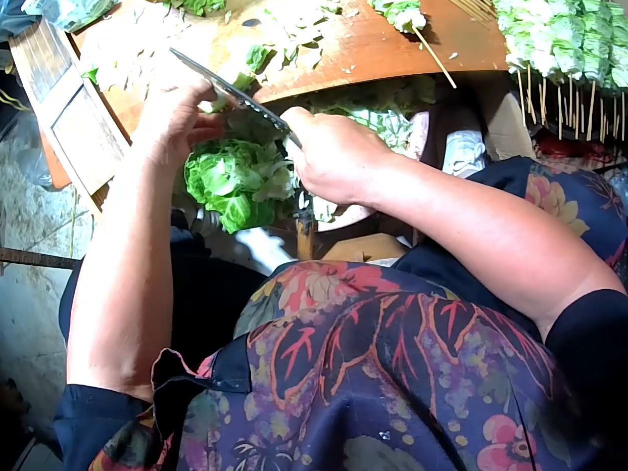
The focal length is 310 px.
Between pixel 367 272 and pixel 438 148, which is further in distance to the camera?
pixel 438 148

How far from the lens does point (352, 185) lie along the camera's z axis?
0.859 ft

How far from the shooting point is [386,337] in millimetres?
165

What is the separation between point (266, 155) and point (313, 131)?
8.11 inches

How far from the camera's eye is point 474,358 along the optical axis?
0.472ft

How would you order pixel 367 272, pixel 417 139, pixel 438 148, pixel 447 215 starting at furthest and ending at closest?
pixel 438 148 → pixel 417 139 → pixel 367 272 → pixel 447 215

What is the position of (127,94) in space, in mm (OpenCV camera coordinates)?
(-266, -202, 352)

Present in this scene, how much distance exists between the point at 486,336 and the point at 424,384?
1.91 inches

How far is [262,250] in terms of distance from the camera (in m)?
0.707

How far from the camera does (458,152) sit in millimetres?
553

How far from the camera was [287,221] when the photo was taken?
1.699 feet

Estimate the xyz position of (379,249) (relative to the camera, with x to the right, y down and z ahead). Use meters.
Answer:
(0.115, 0.024, 0.538)

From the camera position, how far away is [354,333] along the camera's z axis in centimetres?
16.1

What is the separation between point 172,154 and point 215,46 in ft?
0.581

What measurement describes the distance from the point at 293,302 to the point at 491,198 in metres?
0.187

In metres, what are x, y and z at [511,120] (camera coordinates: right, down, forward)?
(0.333, -0.202, 0.427)

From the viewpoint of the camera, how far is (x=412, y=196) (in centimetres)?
23.4

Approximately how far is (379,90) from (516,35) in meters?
0.232

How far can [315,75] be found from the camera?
13.72 inches

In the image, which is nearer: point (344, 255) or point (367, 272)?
point (367, 272)

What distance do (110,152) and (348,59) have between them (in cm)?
33.9

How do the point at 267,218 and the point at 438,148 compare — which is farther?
the point at 438,148

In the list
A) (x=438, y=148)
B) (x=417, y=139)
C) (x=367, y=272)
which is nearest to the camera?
(x=367, y=272)
